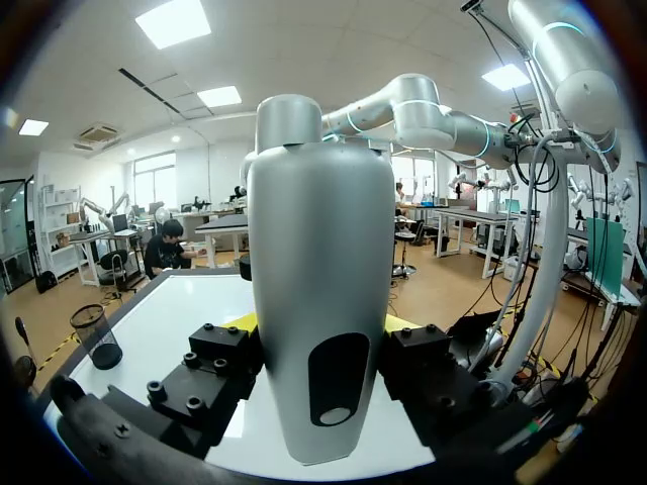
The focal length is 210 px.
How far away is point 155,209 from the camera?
4331 millimetres

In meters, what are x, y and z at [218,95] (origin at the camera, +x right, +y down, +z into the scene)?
(-1.538, -2.099, 2.397)

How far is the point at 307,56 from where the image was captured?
181.8 centimetres

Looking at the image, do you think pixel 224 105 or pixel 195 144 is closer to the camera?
pixel 224 105

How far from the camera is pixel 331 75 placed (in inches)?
90.81

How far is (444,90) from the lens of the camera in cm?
231.5

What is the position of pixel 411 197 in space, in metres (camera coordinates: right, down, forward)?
(1.994, -0.864, 4.411)

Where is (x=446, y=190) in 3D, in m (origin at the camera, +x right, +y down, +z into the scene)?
(3.477, -1.287, 5.178)

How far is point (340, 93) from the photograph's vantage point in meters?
2.884

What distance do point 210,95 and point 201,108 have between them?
0.574 meters

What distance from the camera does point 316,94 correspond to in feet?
9.519

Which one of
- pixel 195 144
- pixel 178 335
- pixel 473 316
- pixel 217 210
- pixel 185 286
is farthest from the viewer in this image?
pixel 195 144

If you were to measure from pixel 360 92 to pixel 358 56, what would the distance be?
1.057 m

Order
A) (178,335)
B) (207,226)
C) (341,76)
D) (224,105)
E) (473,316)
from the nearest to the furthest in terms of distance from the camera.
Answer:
(178,335), (473,316), (207,226), (341,76), (224,105)

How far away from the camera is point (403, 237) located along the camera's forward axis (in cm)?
250.8

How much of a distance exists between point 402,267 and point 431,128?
8.075 feet

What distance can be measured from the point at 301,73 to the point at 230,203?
270.5 centimetres

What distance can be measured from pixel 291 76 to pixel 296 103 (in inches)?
112.91

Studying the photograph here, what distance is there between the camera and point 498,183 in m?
2.470

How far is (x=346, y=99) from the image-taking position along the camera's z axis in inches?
122.18

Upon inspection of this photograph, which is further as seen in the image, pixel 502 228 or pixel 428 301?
pixel 502 228

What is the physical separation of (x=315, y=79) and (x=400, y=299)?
2997mm
